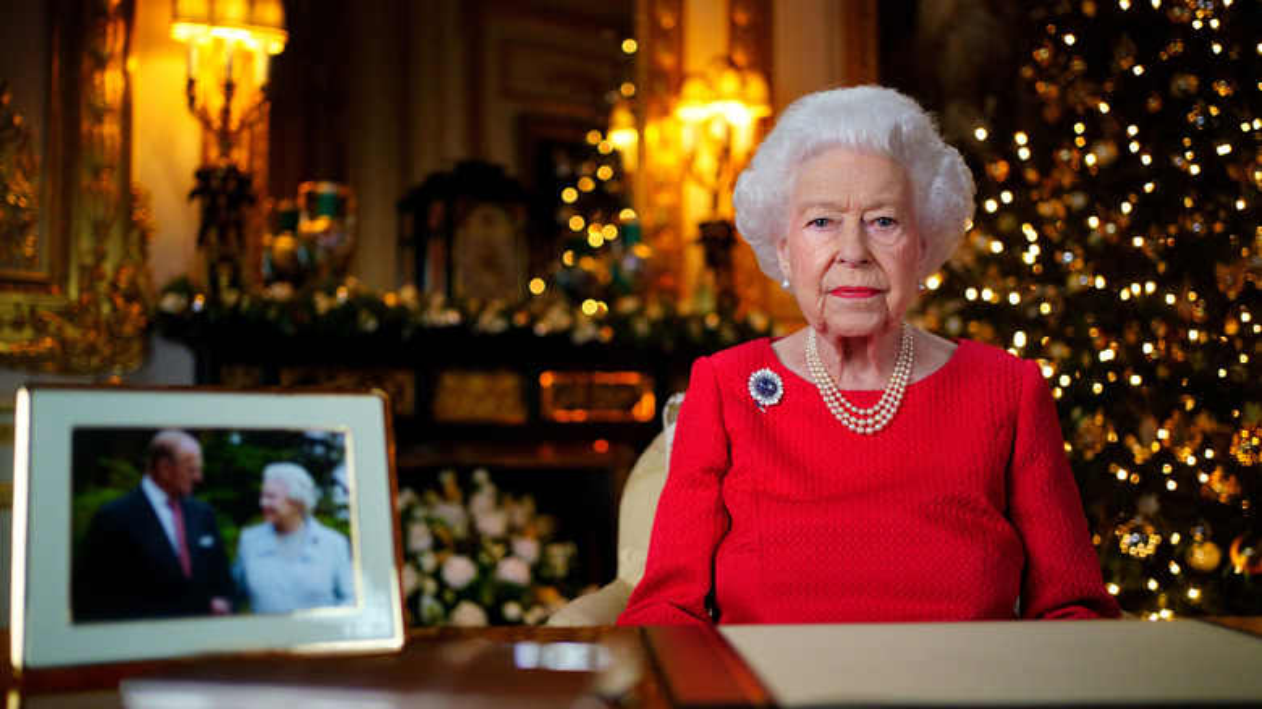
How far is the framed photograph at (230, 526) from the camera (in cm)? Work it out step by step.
Endpoints: (12, 526), (397, 526)
Actual span ≈ 33.4 cm
Span in pixels = 397 - 12 = 385 px
Focal length ≈ 1050 px
Depth = focal length · actual span / span in pixels = 1050 · 33.4 / 385 = 91.1 cm
